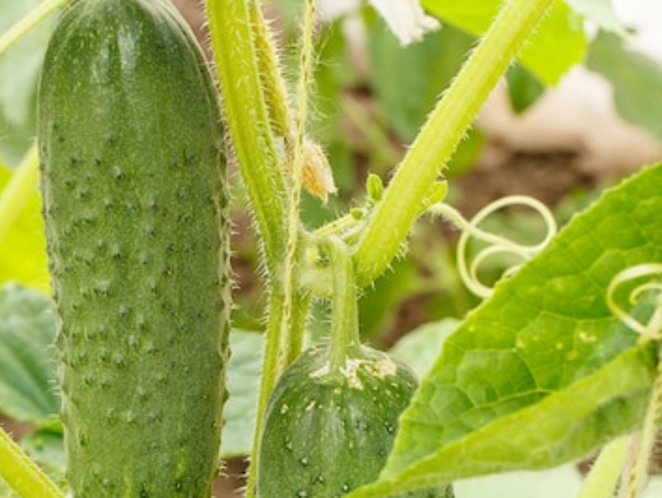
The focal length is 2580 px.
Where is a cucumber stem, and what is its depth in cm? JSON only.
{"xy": [343, 306], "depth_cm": 51.0}
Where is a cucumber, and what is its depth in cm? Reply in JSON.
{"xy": [133, 266], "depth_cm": 51.5}
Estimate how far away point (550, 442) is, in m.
0.43
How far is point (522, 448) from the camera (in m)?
0.43
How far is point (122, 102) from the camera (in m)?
0.51
